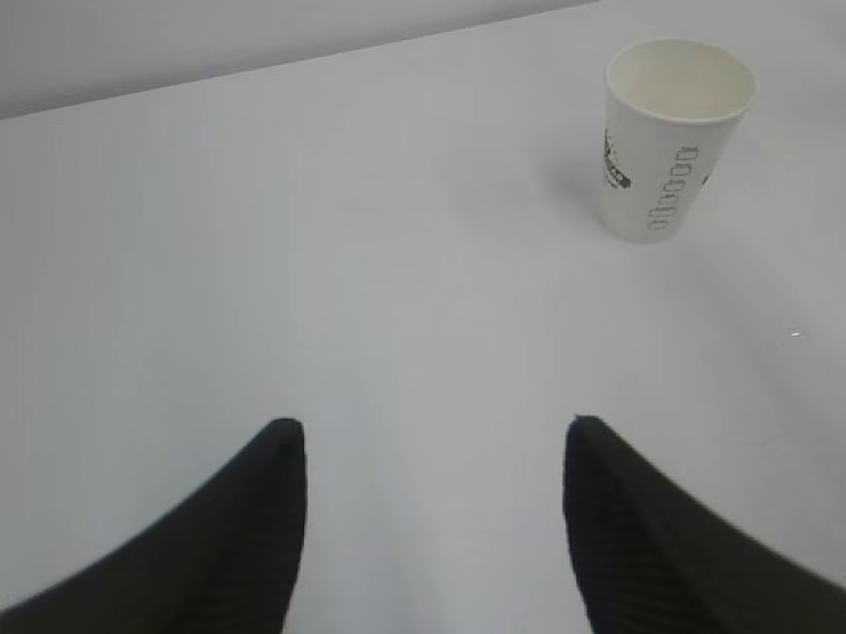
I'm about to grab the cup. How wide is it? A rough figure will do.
Just about 8 cm.
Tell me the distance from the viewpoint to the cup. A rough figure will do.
It's roughly 38 cm from the lens.
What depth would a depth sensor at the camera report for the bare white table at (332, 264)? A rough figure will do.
Estimated at 47 cm.
